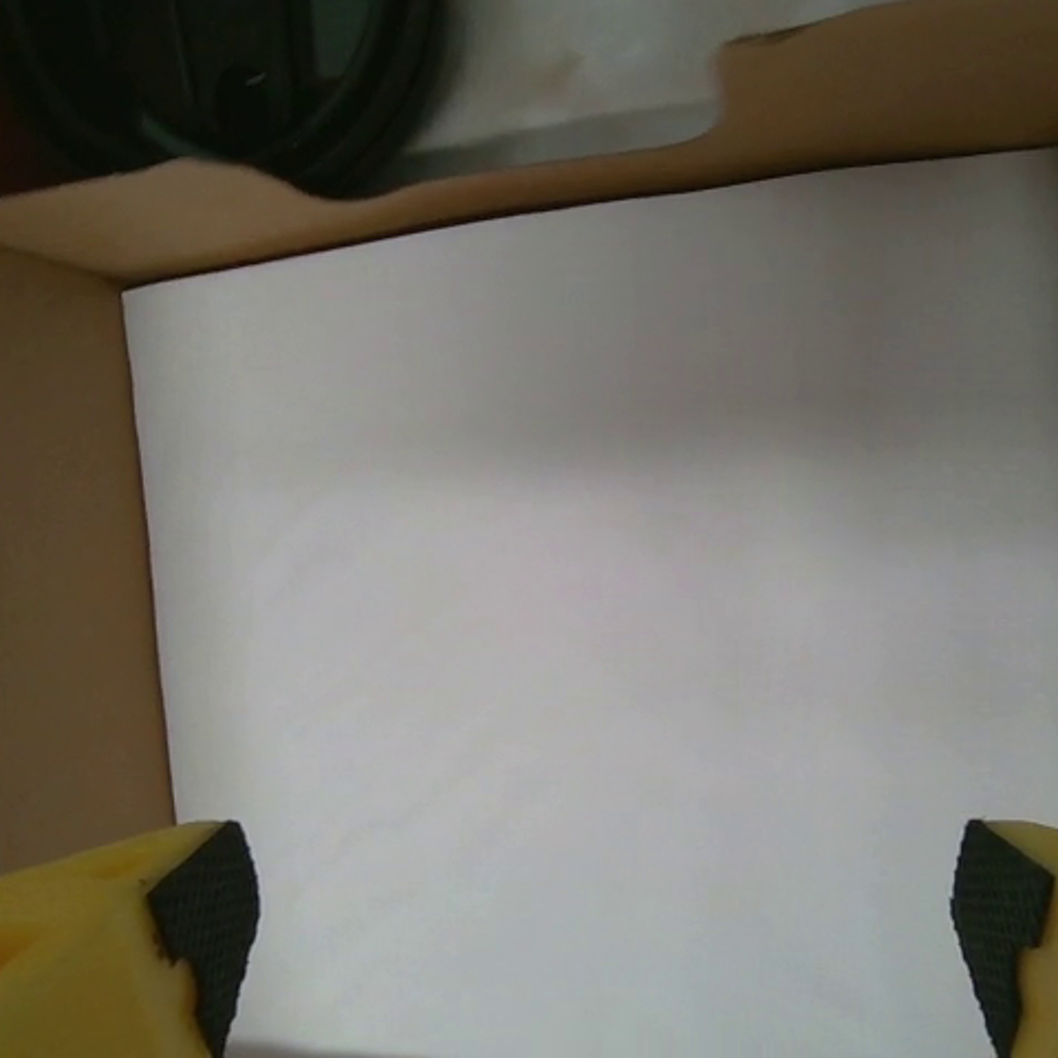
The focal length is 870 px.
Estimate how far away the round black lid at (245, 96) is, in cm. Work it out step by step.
Actual span ≈ 7.9 cm
Edge pixels: (23, 96), (417, 96)
Span in pixels = 417 - 23 = 394 px
Depth = focal length * actual span / span in pixels = 870 * 7.9 / 394 = 17.4 cm
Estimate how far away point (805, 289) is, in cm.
17.9
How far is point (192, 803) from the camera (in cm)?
21.7
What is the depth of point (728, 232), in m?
0.18
